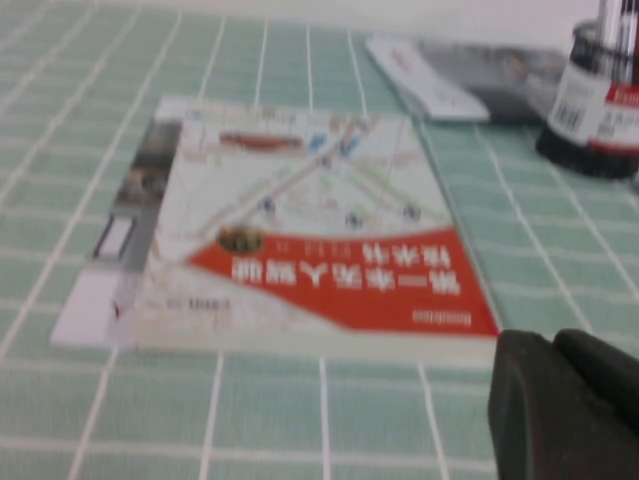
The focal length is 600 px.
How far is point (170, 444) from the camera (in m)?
0.250
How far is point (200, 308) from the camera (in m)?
0.291
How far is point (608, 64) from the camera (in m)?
0.443
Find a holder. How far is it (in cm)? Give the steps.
Pixel: (599, 111)
Edges: (587, 21), (587, 174)
Size in the image = 174 - 21 = 153 px
Actual size ≈ 12.2 cm
Depth = focal length × actual size / size in the image = 600 × 12.2 / 153 = 47.8 cm
